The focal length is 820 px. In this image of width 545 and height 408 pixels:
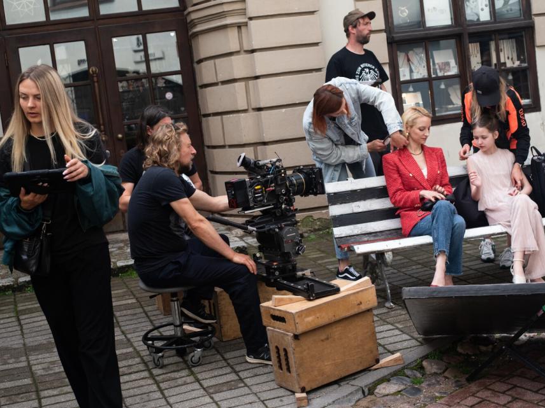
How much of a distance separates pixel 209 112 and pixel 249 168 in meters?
4.83

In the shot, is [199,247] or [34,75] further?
[199,247]

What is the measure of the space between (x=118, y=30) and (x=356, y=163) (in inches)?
166

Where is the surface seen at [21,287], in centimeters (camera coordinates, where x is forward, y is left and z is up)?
(841, 258, -86)

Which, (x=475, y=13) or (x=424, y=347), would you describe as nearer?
(x=424, y=347)

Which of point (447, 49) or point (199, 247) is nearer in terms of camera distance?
point (199, 247)

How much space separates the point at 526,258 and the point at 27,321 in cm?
429

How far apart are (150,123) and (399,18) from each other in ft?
15.6

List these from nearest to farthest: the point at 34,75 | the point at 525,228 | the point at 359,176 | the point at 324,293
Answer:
1. the point at 34,75
2. the point at 324,293
3. the point at 525,228
4. the point at 359,176

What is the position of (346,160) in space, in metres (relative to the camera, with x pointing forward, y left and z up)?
(6.92, -0.63, 0.37)

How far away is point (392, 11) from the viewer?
33.1ft

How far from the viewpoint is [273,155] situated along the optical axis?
9.74m

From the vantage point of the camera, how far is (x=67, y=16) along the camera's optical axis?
32.7 ft

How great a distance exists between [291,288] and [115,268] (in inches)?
153

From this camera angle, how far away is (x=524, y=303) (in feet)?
14.6

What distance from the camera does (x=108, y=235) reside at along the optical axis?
1022 centimetres

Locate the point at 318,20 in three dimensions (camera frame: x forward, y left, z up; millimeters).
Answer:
(9655, -543, 2178)

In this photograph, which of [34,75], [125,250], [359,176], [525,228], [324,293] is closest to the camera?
[34,75]

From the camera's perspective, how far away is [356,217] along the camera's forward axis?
676cm

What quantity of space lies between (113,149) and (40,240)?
6.16 meters

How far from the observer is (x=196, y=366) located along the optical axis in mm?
5599

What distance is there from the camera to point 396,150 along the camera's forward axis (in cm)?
663

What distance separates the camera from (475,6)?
409 inches
